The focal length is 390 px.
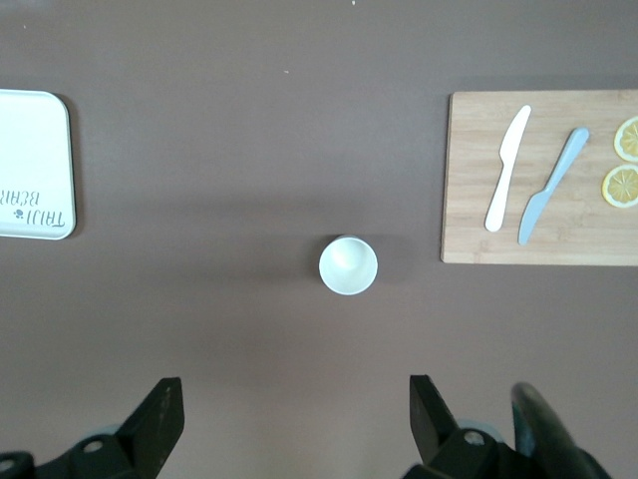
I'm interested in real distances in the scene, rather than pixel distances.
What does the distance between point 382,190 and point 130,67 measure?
1.332 ft

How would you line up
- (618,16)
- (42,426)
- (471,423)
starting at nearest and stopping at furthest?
1. (618,16)
2. (471,423)
3. (42,426)

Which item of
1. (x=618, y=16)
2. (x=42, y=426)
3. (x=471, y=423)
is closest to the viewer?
(x=618, y=16)

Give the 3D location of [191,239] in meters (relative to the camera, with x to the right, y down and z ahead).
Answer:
(-0.199, -0.003, 0.594)

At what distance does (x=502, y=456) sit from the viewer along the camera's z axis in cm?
10.0

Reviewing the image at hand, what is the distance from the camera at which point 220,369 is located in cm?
63.2

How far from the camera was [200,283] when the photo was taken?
60.6 centimetres

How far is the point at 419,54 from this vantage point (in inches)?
20.75

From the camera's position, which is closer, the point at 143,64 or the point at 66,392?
the point at 143,64

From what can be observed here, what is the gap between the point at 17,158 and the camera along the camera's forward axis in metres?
0.583

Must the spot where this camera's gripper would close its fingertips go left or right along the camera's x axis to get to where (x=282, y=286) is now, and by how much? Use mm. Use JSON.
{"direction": "left", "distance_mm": 49}

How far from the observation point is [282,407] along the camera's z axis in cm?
63.8

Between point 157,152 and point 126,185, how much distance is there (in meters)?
0.072

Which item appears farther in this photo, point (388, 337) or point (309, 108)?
point (388, 337)

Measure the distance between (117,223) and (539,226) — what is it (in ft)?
2.071

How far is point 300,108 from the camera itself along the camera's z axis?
1.804ft

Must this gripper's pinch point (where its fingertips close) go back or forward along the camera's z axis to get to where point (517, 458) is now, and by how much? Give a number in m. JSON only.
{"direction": "back", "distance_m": 0.061}

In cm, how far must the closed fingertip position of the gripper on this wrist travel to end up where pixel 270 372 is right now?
49.4

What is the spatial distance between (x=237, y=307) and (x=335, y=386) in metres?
0.204

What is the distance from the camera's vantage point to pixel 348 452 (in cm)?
64.7

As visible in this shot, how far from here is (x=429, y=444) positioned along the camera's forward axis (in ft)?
0.401

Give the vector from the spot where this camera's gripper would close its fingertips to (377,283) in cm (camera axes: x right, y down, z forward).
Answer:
(9.7, 0.6, 42.8)

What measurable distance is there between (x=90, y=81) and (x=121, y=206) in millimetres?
185

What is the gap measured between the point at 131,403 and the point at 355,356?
1.287ft

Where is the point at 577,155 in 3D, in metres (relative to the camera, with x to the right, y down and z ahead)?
(0.353, -0.118, 0.527)

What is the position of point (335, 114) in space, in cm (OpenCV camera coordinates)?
(2.0, -18.0, 54.9)
